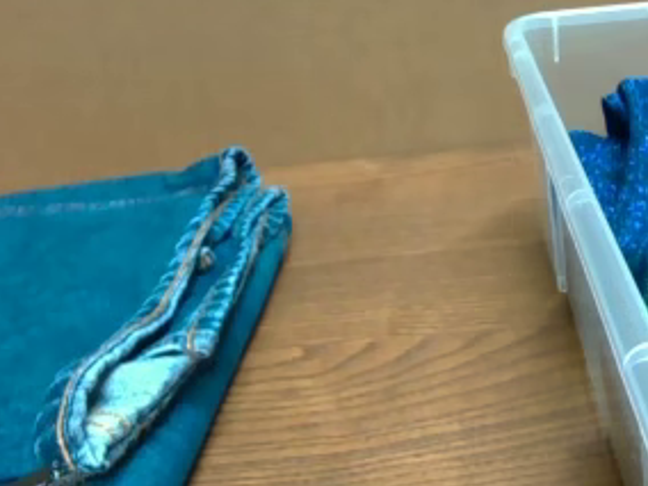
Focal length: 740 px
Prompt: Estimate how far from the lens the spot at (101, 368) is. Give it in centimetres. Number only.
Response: 31.6

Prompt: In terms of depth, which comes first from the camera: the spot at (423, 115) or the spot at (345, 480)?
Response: spot at (345, 480)

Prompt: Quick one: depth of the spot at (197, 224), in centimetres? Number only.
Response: 43.8

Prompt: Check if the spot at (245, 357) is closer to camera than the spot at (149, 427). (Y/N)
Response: N.

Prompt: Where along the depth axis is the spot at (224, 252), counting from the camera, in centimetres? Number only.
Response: 42.3

